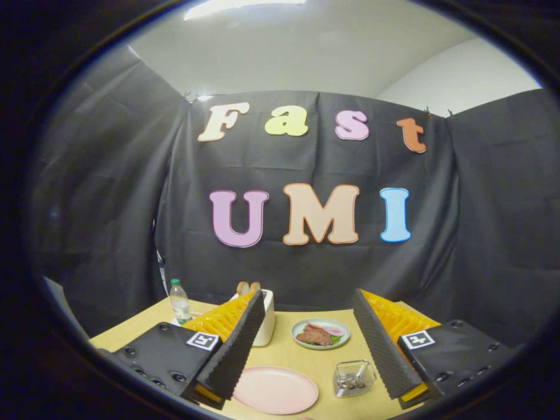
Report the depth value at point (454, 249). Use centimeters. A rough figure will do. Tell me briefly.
From the lens, point (454, 249) is about 76 cm away.
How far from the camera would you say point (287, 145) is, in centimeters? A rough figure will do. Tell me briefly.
In this image, the depth of point (287, 145) is roughly 94 cm.
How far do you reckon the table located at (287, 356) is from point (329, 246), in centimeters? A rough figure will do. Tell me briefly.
The table located at (287, 356) and point (329, 246) sit about 58 cm from each other.
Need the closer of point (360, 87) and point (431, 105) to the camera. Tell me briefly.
Of the two, point (360, 87) and point (431, 105), the one nearest the camera is point (431, 105).
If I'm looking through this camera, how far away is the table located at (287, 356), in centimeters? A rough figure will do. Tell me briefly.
The camera is separated from the table located at (287, 356) by 39 cm.
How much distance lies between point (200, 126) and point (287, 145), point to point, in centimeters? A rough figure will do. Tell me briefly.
The distance of point (200, 126) from point (287, 145) is about 60 cm.
